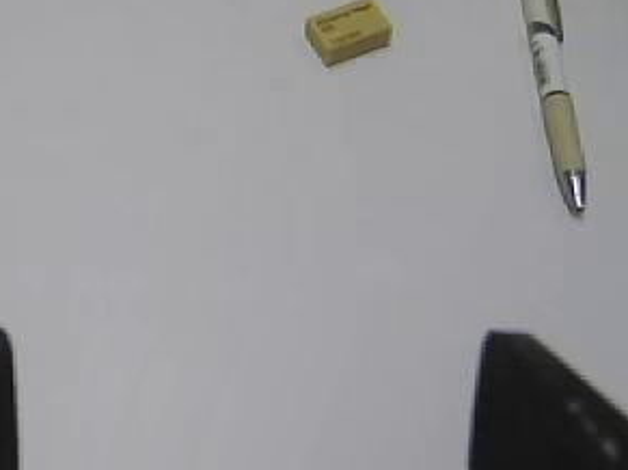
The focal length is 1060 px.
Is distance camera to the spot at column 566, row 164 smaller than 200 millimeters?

Nope.

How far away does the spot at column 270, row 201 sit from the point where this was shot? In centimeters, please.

41.3 centimeters.

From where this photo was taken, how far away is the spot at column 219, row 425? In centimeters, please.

36.3 centimeters.

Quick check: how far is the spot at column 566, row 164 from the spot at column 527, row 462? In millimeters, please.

331 millimeters.

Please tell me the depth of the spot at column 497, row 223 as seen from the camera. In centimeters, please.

41.5 centimeters.

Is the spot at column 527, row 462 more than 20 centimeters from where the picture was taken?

Nope.

